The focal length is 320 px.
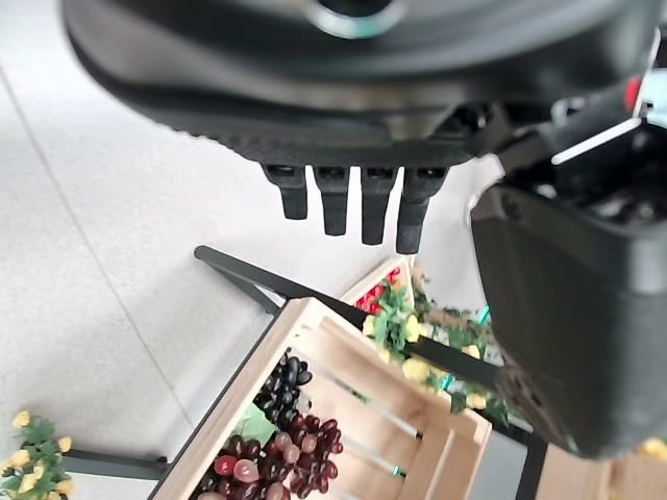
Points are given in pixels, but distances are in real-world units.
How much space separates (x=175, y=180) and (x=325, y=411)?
1.719 feet

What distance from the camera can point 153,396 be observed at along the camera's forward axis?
0.69m

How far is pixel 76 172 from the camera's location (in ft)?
1.68

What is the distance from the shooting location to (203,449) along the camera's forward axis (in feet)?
1.26

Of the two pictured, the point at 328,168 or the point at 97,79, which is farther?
the point at 328,168

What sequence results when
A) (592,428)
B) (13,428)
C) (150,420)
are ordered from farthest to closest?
(150,420)
(13,428)
(592,428)

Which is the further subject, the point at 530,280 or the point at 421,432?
the point at 421,432

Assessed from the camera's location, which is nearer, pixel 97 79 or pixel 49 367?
pixel 97 79

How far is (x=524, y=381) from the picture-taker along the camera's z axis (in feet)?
0.29

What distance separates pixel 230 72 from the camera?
5.1 cm

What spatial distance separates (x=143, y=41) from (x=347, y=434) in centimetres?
56.2

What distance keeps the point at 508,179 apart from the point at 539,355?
4.5cm

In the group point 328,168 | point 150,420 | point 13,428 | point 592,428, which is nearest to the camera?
point 592,428

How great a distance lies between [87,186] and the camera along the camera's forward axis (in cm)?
52.8

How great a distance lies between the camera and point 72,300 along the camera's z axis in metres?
0.55

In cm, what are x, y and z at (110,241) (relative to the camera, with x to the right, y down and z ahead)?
(-43.0, -3.0, 57.2)

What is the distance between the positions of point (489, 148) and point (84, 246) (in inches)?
26.71

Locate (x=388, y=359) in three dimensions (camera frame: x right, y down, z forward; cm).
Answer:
(5.6, 14.3, 44.3)

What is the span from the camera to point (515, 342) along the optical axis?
0.08m

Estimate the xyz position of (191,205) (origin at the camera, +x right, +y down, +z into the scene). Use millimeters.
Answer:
(-333, -111, 670)

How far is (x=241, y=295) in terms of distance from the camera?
81.1cm

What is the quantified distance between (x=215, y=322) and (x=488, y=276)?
792 mm

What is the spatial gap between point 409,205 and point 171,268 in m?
0.66
